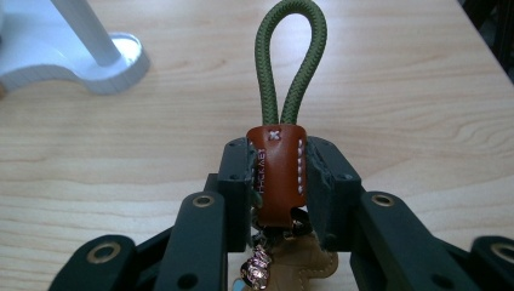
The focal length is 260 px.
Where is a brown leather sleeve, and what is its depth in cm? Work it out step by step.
Position in the image: (279, 176)
Endpoints: (276, 125), (283, 227)
Span in the image = √((283 − 276)² + (227 − 125)²) = 102 px
True span ≈ 3.6 cm
Depth = focal length × true span / span in the image = 260 × 3.6 / 102 = 9.2 cm
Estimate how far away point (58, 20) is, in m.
0.256
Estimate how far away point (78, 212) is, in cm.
16.1
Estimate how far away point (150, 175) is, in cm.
17.1
